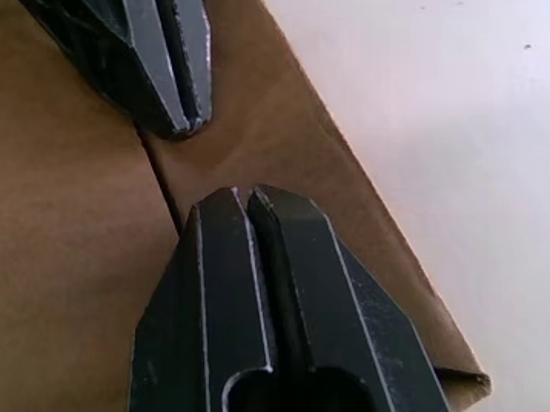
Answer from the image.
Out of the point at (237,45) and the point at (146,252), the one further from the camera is the point at (237,45).
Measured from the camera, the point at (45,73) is 11cm away.
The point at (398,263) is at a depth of 10cm.
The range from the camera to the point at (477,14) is 23cm.
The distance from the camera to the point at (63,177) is 10cm.
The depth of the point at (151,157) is 11cm.
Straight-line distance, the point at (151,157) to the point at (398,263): 5cm.
